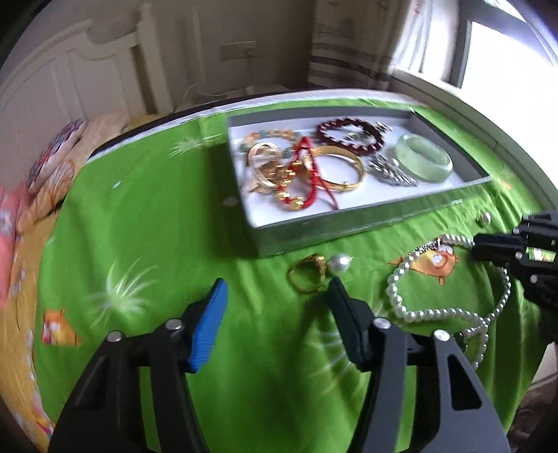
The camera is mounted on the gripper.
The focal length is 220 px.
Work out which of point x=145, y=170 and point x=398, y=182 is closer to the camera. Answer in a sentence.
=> Point x=398, y=182 is closer.
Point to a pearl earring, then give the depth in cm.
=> x=339, y=262, 12.7 cm
